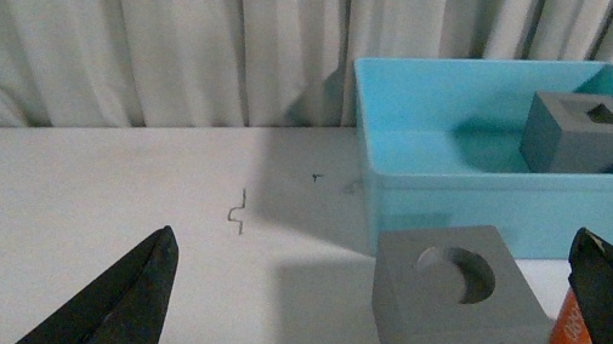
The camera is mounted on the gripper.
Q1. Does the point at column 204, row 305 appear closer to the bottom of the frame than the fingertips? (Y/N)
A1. Y.

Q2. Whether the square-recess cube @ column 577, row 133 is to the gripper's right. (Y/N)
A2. Y.

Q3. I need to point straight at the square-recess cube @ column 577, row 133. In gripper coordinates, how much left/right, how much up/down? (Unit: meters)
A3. Right 0.242 meters; down 0.166 meters.

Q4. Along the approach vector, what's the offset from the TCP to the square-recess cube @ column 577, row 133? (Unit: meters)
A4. 0.326 meters.

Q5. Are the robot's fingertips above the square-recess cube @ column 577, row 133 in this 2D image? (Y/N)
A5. N.

